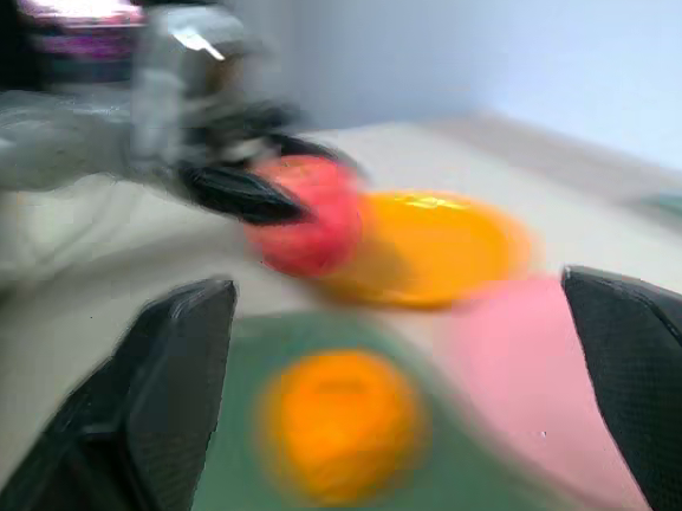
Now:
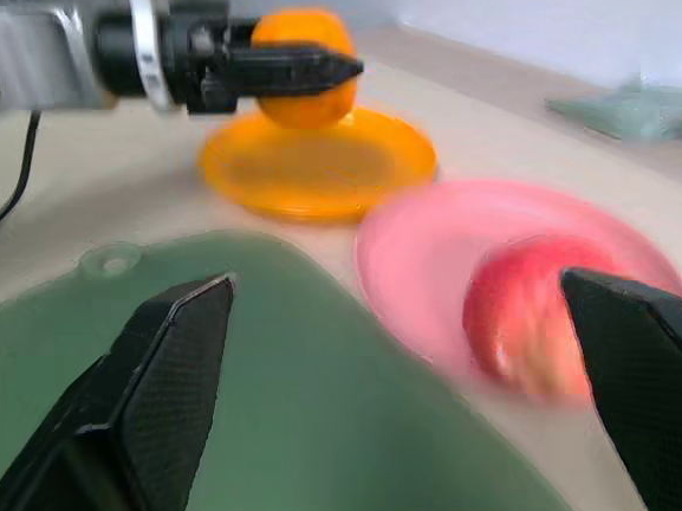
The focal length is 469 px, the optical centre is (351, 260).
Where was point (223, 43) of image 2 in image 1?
moved
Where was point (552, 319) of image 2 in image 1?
hidden
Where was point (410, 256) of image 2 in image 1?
[495, 351]
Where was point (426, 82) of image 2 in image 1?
[513, 173]
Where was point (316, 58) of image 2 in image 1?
moved
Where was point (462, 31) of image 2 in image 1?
[551, 123]
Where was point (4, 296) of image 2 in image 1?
hidden
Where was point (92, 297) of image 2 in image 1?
hidden
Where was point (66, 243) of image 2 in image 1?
hidden
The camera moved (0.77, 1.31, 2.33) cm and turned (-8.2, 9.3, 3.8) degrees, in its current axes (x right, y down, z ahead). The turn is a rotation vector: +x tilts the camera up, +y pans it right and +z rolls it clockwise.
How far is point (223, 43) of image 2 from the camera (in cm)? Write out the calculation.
Match in image 1: it moved, so can't triangulate
Depth: about 26.1 cm
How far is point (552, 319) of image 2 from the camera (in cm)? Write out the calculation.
Match in image 1: hidden, so can't triangulate
Depth: about 21.0 cm
